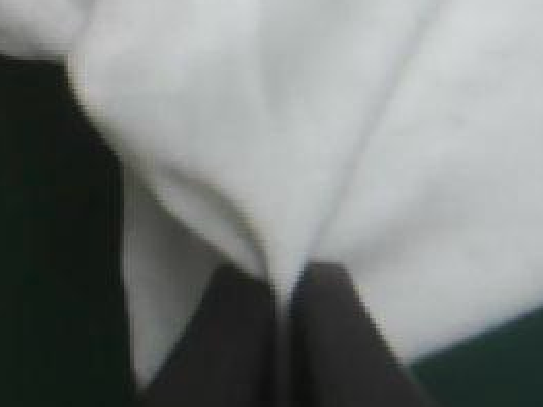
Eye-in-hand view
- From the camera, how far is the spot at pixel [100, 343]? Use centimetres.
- 18.8 centimetres
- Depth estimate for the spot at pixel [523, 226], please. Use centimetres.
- 16.9 centimetres
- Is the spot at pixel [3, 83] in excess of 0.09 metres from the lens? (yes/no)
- yes
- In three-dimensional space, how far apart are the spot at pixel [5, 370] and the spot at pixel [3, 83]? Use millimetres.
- 51 millimetres
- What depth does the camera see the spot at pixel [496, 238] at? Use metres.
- 0.168 metres
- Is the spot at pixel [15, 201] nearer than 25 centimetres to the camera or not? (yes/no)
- yes
